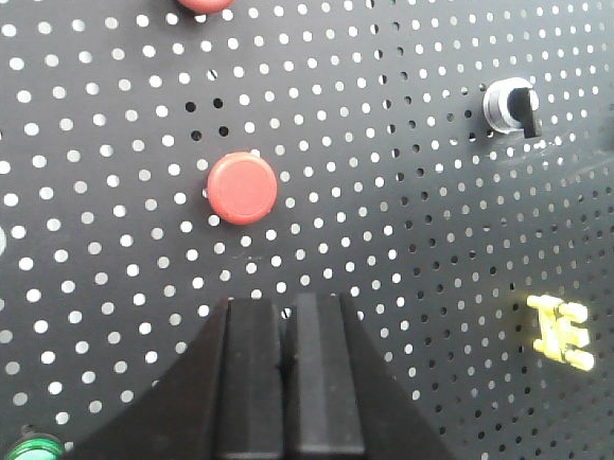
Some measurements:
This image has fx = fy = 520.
Give me the depth of point <457, 401>. Roughly is fine. Answer: 15 in
At what distance from the camera does point <203, 353> appear? Roughly is fine. Answer: 4 in
Find the distance between point <33, 220> and the camera. Roughly is fine. Answer: 10 in
Who's farther from the camera here, point <325, 193> or point <432, 439>? Answer: point <325, 193>
